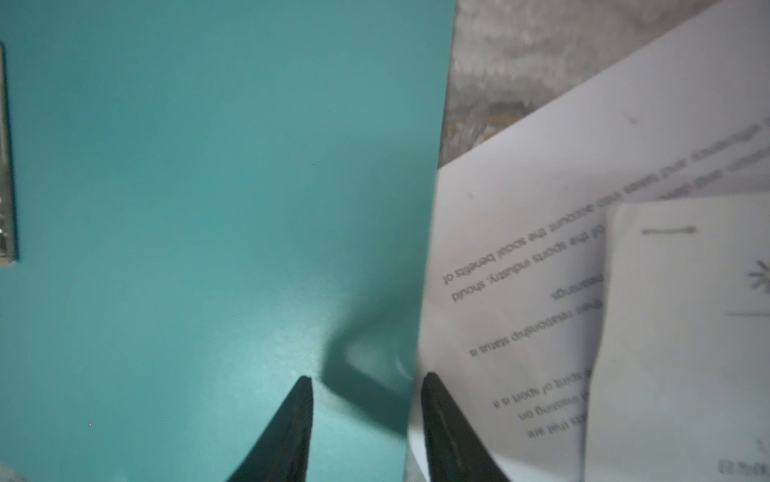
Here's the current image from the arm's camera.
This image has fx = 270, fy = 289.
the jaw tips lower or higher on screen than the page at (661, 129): Lower.
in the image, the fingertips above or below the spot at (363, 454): Above.
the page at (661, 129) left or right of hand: Right.
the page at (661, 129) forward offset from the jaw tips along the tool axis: 0.02 meters.
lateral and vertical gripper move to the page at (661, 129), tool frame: Right 0.09 meters and up 0.08 meters.
